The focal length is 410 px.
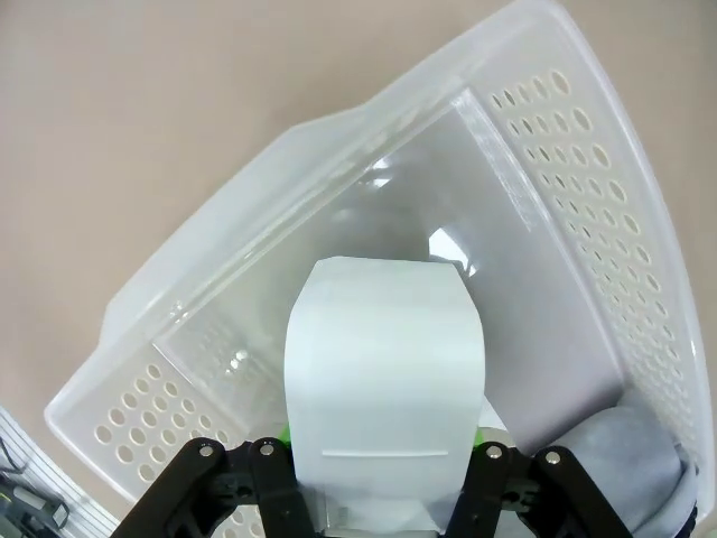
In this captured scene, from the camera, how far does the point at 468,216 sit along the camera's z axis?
15.6 cm

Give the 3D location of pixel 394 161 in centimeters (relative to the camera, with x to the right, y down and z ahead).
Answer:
(1.7, -4.6, 15.2)

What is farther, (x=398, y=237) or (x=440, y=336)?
(x=398, y=237)

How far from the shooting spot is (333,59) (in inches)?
5.57

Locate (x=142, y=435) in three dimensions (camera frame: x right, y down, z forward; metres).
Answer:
(-0.129, 0.095, 0.218)

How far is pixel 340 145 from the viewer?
0.152 metres

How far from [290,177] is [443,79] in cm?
7.1

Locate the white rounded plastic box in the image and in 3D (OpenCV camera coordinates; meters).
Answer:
(383, 371), at (0.007, 0.019, 0.083)

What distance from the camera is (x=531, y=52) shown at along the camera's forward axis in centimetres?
13.1

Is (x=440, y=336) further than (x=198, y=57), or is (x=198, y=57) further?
(x=198, y=57)

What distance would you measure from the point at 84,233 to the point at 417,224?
6.44 inches

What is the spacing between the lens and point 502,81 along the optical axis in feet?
0.450

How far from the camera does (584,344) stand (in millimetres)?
168

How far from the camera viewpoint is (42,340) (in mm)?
206

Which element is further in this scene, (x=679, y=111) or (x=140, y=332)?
(x=140, y=332)

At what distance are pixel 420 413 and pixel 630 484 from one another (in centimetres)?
17.9

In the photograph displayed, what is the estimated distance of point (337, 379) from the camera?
0.083 m

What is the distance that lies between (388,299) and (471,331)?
20 millimetres
